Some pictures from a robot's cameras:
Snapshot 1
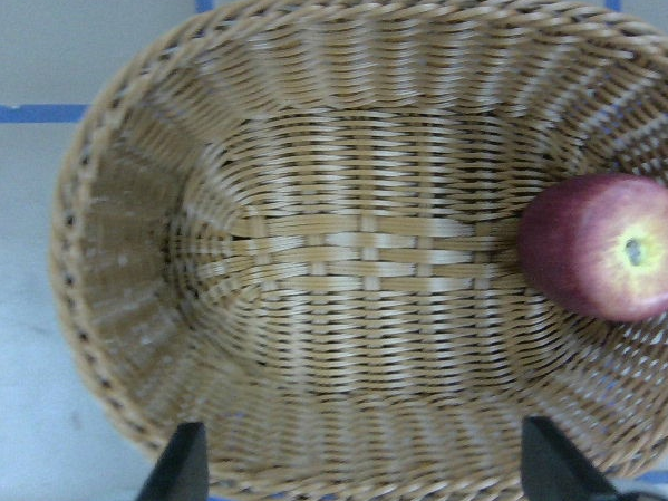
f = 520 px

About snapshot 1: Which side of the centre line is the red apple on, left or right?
right
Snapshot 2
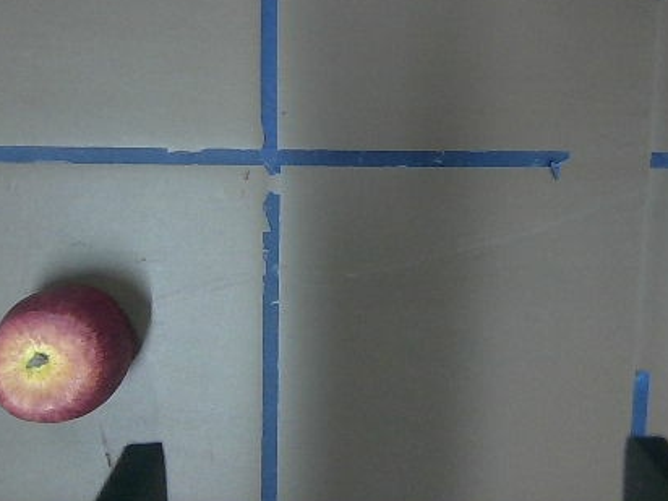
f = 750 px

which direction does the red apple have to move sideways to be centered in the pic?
right
